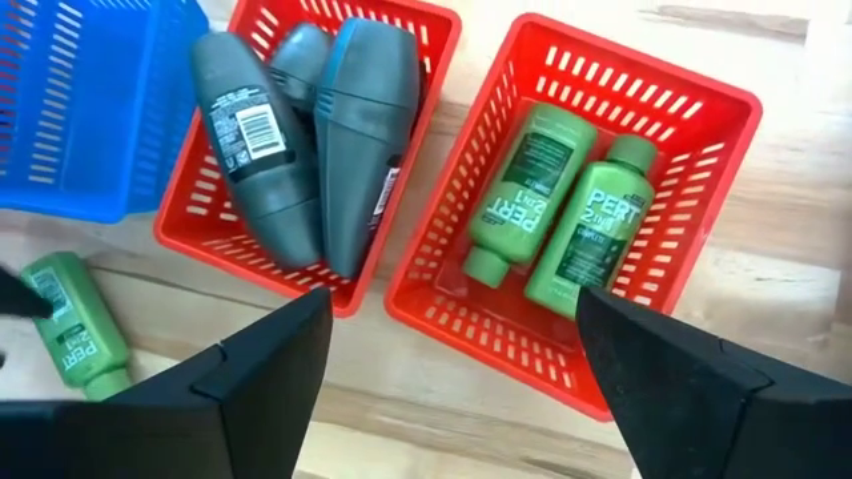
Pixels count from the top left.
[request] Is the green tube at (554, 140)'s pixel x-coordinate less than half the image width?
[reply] No.
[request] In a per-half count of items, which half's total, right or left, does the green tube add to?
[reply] Right.
